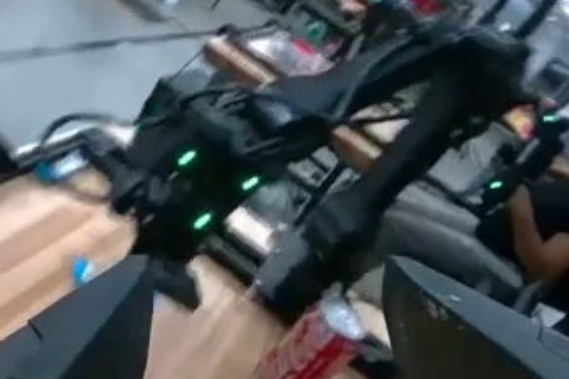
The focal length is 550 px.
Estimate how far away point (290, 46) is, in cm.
212.1
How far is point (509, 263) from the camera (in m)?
2.029
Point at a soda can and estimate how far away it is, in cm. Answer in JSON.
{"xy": [315, 351], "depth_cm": 53.9}
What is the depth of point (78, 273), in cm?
56.6
